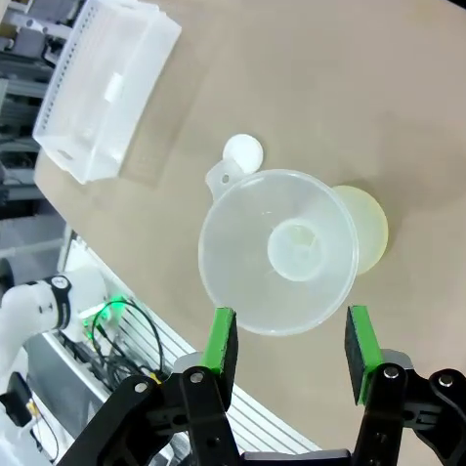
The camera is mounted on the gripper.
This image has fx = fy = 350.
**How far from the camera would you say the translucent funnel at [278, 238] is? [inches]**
10.2 inches

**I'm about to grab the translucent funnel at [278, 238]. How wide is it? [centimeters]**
10.0 centimeters

